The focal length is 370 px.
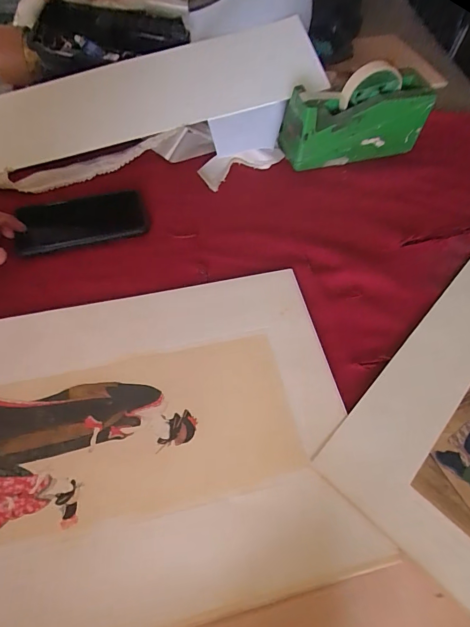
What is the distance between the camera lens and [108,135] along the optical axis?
2.509ft

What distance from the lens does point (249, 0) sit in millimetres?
660

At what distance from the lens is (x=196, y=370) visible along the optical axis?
0.390m

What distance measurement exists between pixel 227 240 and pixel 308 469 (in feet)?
0.968

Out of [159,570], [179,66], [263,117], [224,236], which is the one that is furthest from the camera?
[179,66]

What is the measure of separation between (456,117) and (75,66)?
2.114 ft

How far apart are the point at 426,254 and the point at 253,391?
0.967ft

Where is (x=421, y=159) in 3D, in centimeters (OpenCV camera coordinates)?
(29.4, -24.3, 58.6)

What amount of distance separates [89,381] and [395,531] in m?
0.314

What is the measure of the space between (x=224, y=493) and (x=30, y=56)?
0.770 meters

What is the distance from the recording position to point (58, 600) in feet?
0.931

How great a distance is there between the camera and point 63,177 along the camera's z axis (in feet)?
1.776

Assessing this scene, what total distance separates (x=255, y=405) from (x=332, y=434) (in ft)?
0.256

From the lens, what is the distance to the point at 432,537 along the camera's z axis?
31.5cm

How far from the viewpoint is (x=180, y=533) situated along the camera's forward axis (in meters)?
0.309

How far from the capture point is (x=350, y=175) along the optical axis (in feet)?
1.851

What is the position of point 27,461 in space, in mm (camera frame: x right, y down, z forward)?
(-188, 134, 336)

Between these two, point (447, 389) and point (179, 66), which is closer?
point (447, 389)

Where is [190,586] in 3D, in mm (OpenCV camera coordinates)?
(-35, 215, 292)

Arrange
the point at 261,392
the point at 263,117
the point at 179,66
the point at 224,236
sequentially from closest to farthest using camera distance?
1. the point at 261,392
2. the point at 224,236
3. the point at 263,117
4. the point at 179,66

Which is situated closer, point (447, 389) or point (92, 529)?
point (92, 529)

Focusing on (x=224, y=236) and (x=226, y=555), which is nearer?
(x=226, y=555)

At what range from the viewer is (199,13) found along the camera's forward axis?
2.319ft
